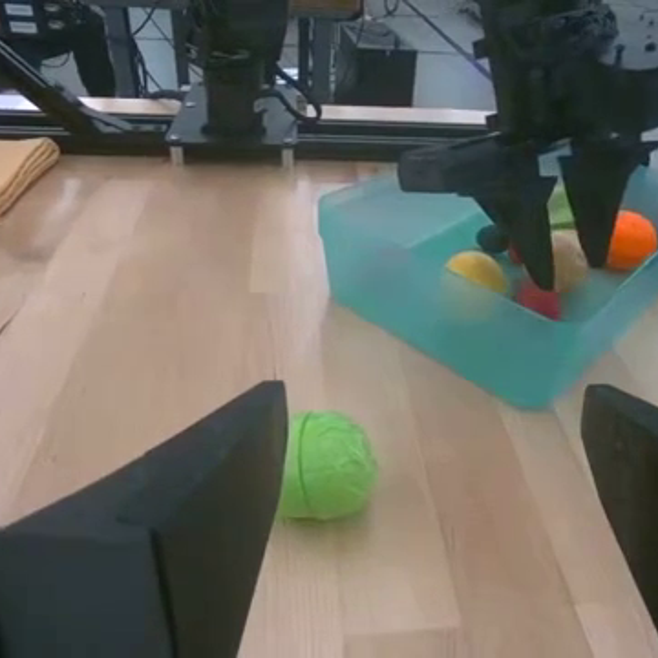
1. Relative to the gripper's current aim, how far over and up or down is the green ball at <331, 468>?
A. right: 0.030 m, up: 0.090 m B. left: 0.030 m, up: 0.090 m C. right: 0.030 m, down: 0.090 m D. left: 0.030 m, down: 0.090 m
D.
